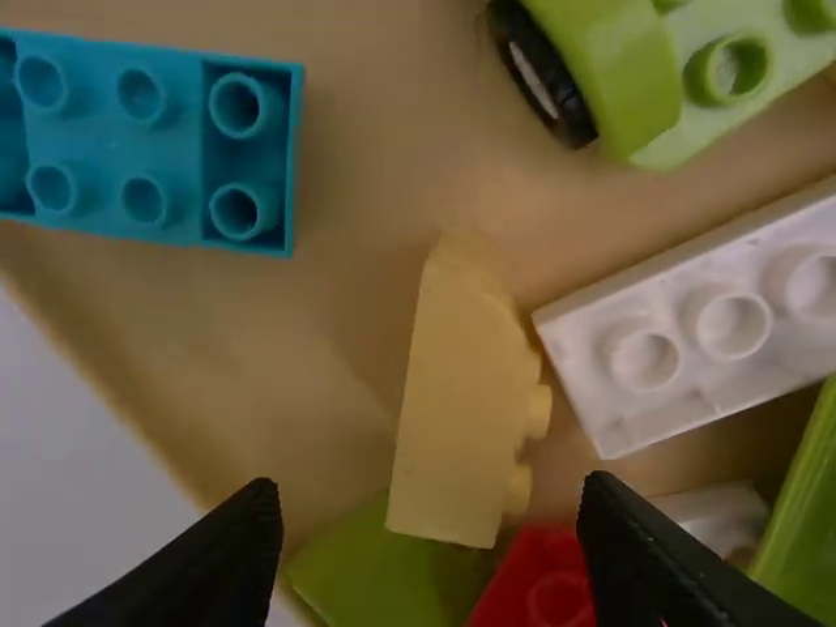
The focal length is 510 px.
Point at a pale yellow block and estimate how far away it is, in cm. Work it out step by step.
Location: (457, 405)
Endpoints: (405, 383), (550, 406)
Apparent size = √((550 − 405)² + (406 − 383)²) = 147 px
Actual size ≈ 2.5 cm
Distance = focal length × actual size ÷ apparent size = 510 × 2.5 ÷ 147 = 8.7 cm
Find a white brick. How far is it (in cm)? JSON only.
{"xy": [692, 314], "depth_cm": 9.4}
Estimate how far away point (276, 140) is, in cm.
8.9
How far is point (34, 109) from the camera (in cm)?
8.6
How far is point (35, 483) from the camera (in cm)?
14.4
